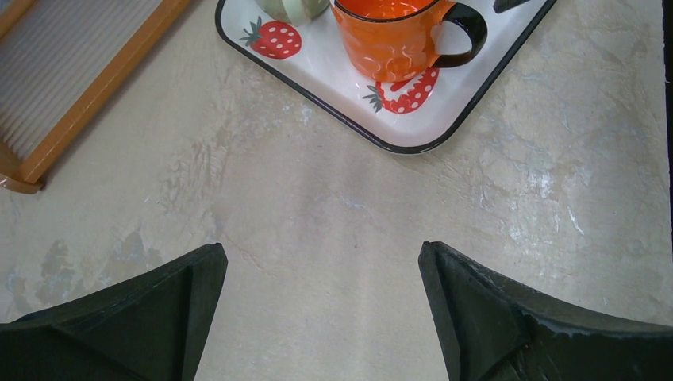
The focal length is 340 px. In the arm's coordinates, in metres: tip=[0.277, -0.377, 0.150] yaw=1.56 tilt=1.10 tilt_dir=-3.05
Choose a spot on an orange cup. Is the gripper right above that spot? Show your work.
Orange cup: pixel (392, 36)
Where the gripper would land: (364, 266)
Offset right in the picture ≈ 0.032 m
Offset up in the picture ≈ 0.149 m
Picture right, in the arm's axes = (cos(yaw), sin(yaw)) = (cos(1.56), sin(1.56)) = (0.011, 1.000)
Picture up, in the arm's axes = (-sin(yaw), cos(yaw)) = (-1.000, 0.011)
Move = offset right × picture right + offset up × picture up = 0.032 × (0.011, 1.000) + 0.149 × (-1.000, 0.011) = (-0.149, 0.034) m
New position = tip + move = (0.277, -0.377) + (-0.149, 0.034) = (0.128, -0.343) m
Distance to move = √((-0.149)² + 0.034²) = 0.153 m
Lined up (within 0.02 m)? 0.153 ≥ 0.02, so no
